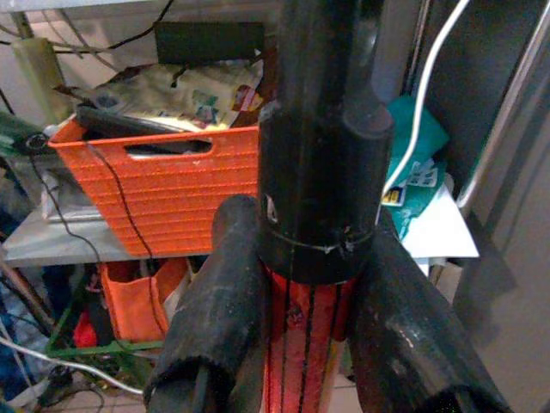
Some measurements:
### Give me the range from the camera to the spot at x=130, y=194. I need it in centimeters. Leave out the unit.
45.9

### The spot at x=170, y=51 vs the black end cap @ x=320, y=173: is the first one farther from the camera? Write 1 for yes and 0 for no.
1

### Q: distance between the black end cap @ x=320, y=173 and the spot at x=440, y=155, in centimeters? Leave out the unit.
73.9

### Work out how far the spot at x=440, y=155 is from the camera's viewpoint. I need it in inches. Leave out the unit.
27.9

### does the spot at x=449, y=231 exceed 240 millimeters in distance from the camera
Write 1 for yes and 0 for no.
1

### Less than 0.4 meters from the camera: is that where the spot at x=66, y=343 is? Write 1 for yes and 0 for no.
0

